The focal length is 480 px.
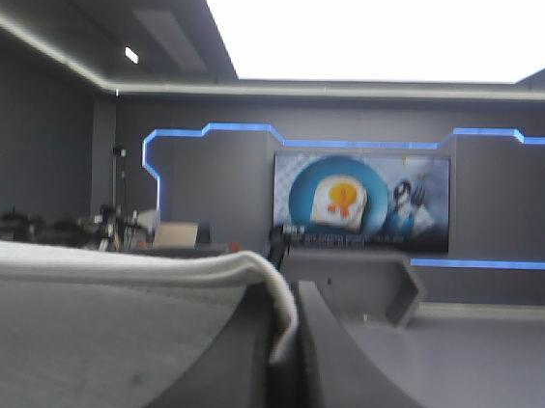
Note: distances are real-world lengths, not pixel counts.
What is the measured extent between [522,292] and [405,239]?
3.868 ft

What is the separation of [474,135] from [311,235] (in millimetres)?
1935

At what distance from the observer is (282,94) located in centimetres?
514.4

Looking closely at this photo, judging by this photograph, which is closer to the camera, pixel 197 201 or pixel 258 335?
pixel 258 335

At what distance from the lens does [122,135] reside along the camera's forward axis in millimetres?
5235

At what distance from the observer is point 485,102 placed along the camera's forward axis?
4.828 metres

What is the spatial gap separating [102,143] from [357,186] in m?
2.808

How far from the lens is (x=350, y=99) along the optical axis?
5.147 meters

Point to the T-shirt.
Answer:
[85, 269]

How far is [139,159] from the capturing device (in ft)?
17.078

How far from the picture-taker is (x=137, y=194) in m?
5.139

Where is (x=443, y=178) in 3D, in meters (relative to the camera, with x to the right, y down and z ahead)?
(1.796, -0.266, 5.024)

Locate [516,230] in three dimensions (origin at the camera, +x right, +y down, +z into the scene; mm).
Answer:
(2371, 252, 4664)

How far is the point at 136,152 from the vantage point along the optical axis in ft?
17.091

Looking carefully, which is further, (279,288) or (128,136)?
(128,136)

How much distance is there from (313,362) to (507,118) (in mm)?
5331

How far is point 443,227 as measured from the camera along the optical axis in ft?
16.381

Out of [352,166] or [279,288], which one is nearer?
[279,288]
